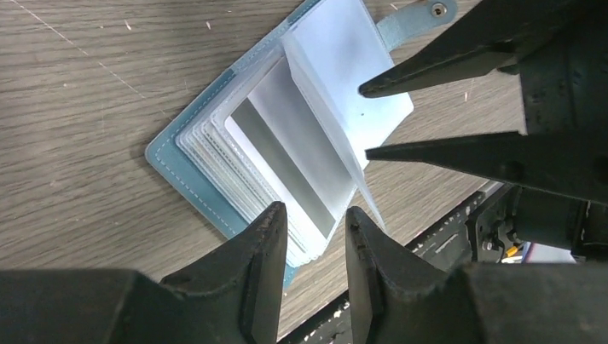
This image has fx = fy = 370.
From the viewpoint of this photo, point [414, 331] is 5 centimeters away.
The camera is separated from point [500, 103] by 38 centimeters.
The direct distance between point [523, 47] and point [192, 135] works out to 13 centimeters.
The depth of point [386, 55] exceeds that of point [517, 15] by 11 centimeters.
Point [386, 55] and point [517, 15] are 12 centimeters apart.
